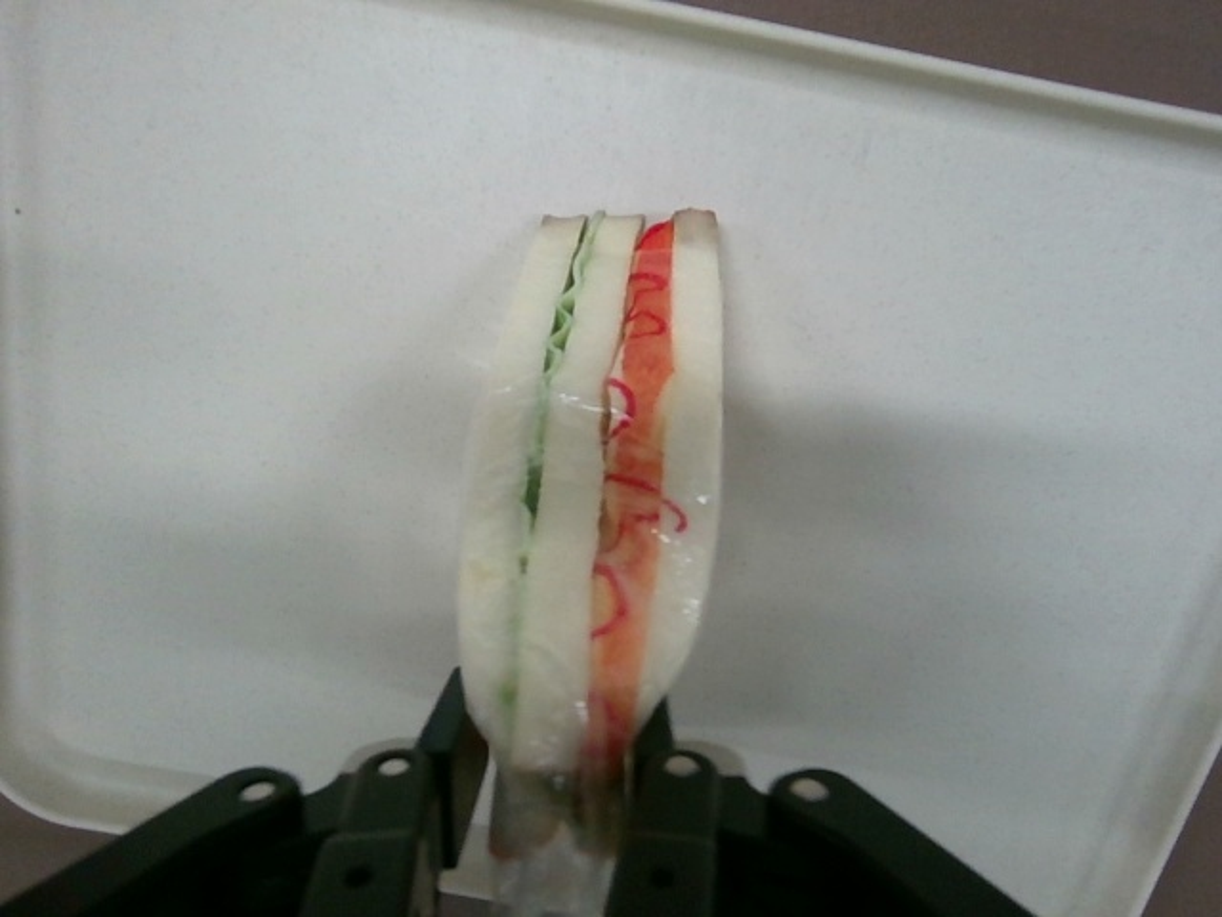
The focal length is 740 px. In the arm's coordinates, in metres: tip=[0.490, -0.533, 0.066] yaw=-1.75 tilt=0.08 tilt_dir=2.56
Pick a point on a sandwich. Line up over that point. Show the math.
Sandwich: at (594, 497)
Spot straight below the gripper: (561, 705)
Error right in the image ≈ 0.009 m
Error up in the image ≈ 0.055 m
Image right, in the arm's axes = (cos(yaw), sin(yaw)) = (cos(-1.75), sin(-1.75)) = (-0.178, -0.984)
Image up, in the arm's axes = (-sin(yaw), cos(yaw)) = (0.984, -0.178)
Move = error right × image right + error up × image up = 0.009 × (-0.178, -0.984) + 0.055 × (0.984, -0.178) = (0.053, -0.019) m
New position = tip + move = (0.490, -0.533) + (0.053, -0.019) = (0.543, -0.552) m
Distance to move = √(0.053² + (-0.019)²) = 0.056 m
Lined up before the move (within 0.02 m)? 0.056 ≥ 0.02, so no
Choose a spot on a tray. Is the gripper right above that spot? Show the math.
Tray: at (231, 383)
Spot straight below the gripper: (561, 705)
Error right in the image ≈ -0.098 m
Error up in the image ≈ 0.065 m
Image right, in the arm's axes = (cos(yaw), sin(yaw)) = (cos(-1.75), sin(-1.75)) = (-0.178, -0.984)
Image up, in the arm's axes = (-sin(yaw), cos(yaw)) = (0.984, -0.178)
Move = error right × image right + error up × image up = -0.098 × (-0.178, -0.984) + 0.065 × (0.984, -0.178) = (0.081, 0.085) m
New position = tip + move = (0.490, -0.533) + (0.081, 0.085) = (0.571, -0.448) m
Distance to move = √(0.081² + 0.085²) = 0.117 m
Lined up (within 0.02 m)? 0.117 ≥ 0.02, so no
